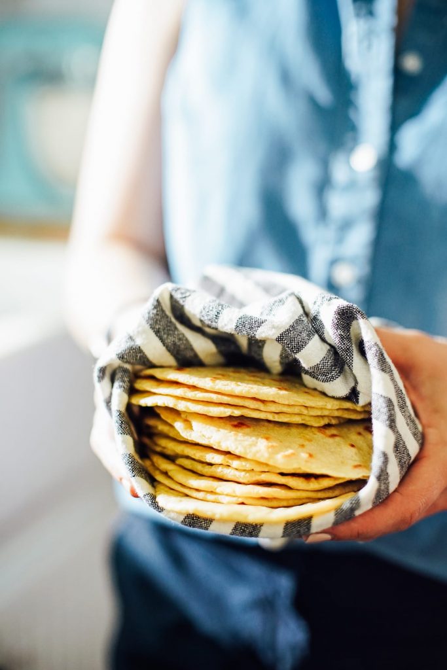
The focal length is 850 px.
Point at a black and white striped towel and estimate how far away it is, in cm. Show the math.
Pixel: (274, 346)
Endpoints: (135, 325), (419, 426)
Apparent size = √((419 − 135)² + (426 − 325)²) = 301 px
Real size ≈ 19.5 cm
Distance from the camera = focal length × real size ÷ apparent size = 850 × 19.5 ÷ 301 = 55.1 cm
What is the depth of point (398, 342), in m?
0.596
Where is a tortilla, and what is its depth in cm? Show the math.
Pixel: (238, 400)
Endpoints: (133, 384), (366, 416)
Apparent size = √((366 − 133)² + (416 − 384)²) = 235 px
Real size ≈ 15.1 cm
Distance from the camera = focal length × real size ÷ apparent size = 850 × 15.1 ÷ 235 = 54.6 cm
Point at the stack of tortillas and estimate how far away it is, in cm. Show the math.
Pixel: (248, 443)
Endpoints: (139, 425), (368, 464)
Apparent size = √((368 − 139)² + (464 − 425)²) = 232 px
Real size ≈ 14.9 cm
Distance from the camera = focal length × real size ÷ apparent size = 850 × 14.9 ÷ 232 = 54.6 cm
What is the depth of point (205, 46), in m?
0.736
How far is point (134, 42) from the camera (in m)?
0.776
